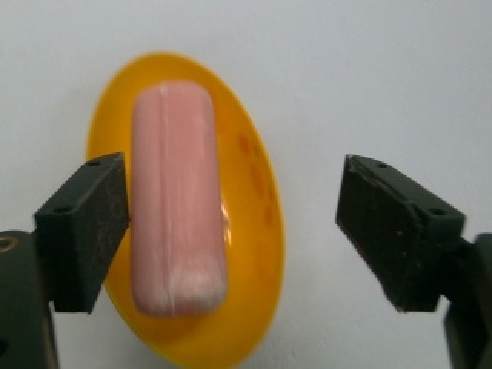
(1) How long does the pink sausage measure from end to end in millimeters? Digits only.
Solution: 76
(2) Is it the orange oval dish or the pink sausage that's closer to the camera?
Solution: pink sausage
